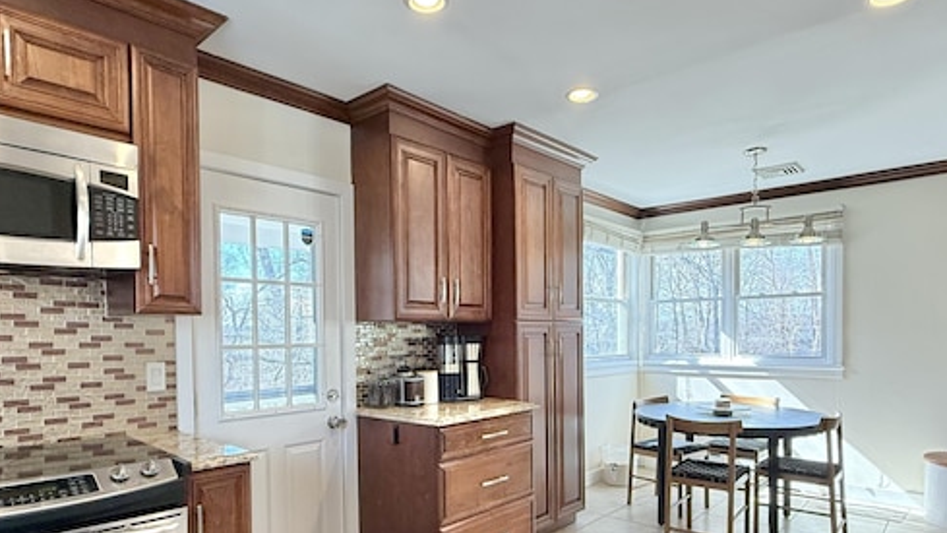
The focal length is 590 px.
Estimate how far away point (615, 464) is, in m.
5.164
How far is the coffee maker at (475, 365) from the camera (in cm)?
362.1
